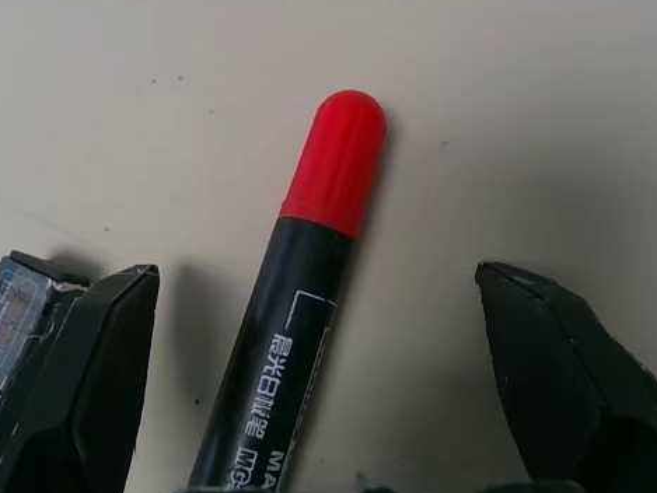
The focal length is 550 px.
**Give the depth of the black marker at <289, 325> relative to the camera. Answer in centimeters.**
Around 11.4 centimeters.

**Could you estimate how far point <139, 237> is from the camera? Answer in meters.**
Around 0.135 meters.

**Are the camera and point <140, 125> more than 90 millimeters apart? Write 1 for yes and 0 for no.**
1

